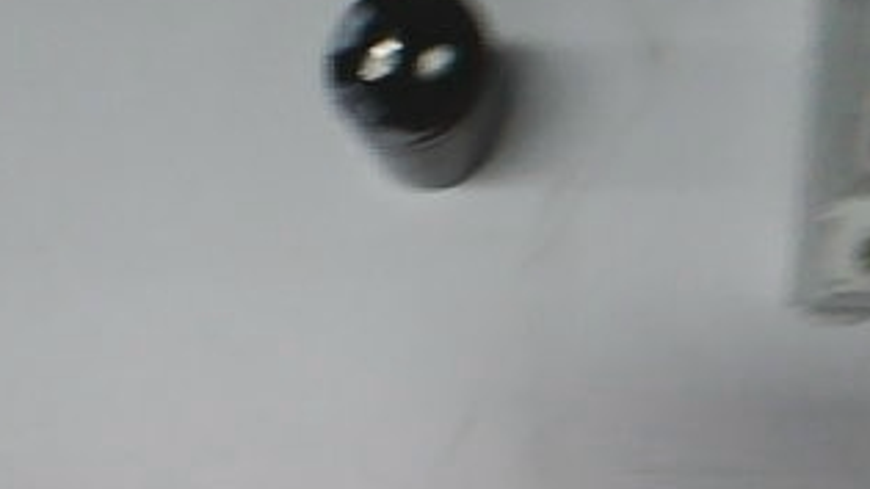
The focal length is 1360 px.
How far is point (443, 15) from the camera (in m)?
0.246
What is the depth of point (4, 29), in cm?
30.3
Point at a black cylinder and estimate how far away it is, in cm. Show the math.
Location: (415, 75)
Edge pixels: (359, 133), (484, 28)
Apparent size = sqrt((484 - 359)^2 + (133 - 28)^2) = 163 px
Real size ≈ 2.9 cm
Depth = focal length * real size / apparent size = 1360 * 2.9 / 163 = 24.2 cm
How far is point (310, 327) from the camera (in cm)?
29.3
